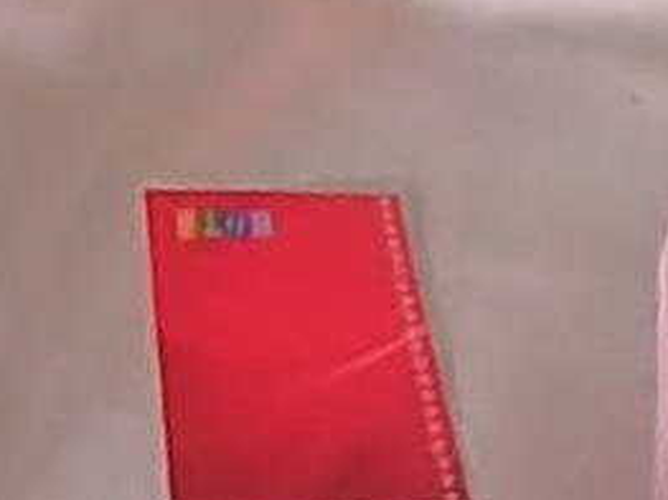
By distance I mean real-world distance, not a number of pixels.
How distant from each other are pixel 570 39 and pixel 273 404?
0.191m

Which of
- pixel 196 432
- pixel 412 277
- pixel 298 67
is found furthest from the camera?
pixel 298 67

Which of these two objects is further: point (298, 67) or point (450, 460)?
point (298, 67)

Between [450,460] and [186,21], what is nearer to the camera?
[450,460]

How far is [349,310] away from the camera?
522mm

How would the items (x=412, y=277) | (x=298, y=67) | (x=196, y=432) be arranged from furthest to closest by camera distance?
1. (x=298, y=67)
2. (x=412, y=277)
3. (x=196, y=432)

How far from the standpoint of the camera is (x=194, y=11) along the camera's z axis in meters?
0.621

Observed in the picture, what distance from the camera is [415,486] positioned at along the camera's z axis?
1.576 ft

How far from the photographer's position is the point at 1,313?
20.06 inches

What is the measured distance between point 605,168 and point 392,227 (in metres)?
0.073

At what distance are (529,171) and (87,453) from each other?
0.565 feet

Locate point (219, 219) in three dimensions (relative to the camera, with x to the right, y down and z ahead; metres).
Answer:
(-0.034, -0.009, 0.542)

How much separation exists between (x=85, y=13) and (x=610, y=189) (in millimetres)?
188

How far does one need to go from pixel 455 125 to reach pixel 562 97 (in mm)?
38

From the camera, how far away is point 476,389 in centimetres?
50.3

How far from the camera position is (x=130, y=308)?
51.5cm

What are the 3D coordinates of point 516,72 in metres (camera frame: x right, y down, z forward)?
(0.061, -0.059, 0.602)

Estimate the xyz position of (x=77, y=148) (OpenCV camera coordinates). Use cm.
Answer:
(-7.9, -3.1, 55.9)

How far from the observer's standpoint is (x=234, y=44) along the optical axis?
0.608 metres

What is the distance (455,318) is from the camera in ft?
1.717

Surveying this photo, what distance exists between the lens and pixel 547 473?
1.583 feet

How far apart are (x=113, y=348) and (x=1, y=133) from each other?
0.093m
